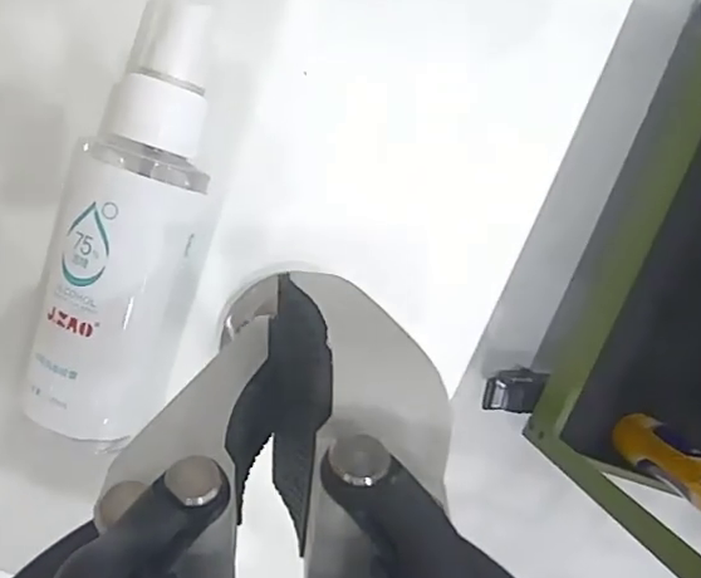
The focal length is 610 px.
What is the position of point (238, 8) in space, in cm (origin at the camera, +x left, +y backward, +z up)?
(3.7, -19.4, 8.9)

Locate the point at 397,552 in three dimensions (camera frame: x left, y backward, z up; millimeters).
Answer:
(-6, -77, -35)

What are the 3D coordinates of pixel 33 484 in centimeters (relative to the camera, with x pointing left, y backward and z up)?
(12.2, -21.3, -7.5)

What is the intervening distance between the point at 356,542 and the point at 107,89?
169 mm

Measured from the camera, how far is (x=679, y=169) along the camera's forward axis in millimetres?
736

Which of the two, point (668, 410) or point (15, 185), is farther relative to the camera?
point (668, 410)

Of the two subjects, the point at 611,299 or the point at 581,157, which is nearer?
the point at 611,299

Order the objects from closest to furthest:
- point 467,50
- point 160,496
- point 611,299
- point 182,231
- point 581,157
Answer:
1. point 160,496
2. point 182,231
3. point 467,50
4. point 611,299
5. point 581,157

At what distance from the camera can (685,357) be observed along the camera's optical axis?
0.821 metres

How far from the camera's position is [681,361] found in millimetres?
820

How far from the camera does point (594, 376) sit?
0.802 meters

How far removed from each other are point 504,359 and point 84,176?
81.3cm

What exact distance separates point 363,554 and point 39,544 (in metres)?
0.194

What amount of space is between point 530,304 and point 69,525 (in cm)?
77.8

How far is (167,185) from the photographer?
16.9cm

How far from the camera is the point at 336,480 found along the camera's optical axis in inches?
3.35

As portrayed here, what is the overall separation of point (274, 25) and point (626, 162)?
80.1 centimetres

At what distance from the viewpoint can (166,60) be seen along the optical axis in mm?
188

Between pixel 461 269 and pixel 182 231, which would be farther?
pixel 461 269

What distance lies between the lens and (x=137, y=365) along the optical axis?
18.2cm

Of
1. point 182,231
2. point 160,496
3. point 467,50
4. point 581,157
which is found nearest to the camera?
point 160,496

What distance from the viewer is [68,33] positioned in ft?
0.616

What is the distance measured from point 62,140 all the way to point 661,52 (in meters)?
0.880
